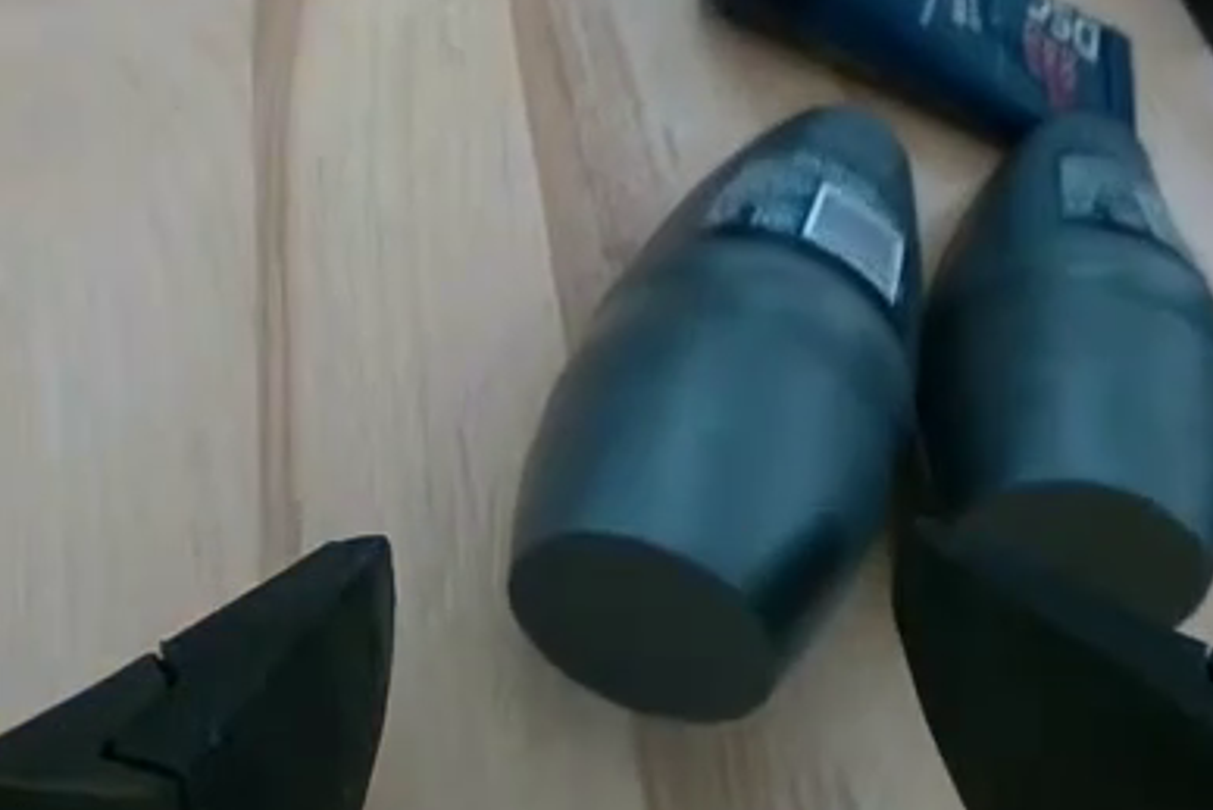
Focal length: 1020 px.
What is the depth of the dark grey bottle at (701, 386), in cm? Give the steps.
Real span ≈ 4.1 cm
Endpoints: (591, 326), (885, 487)
Span in the image = √((885 − 591)² + (487 − 326)²) = 335 px
Depth = focal length × real span / span in the image = 1020 × 4.1 / 335 = 12.5 cm
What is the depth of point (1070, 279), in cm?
14.5
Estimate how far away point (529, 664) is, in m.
0.14
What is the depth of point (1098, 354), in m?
0.14
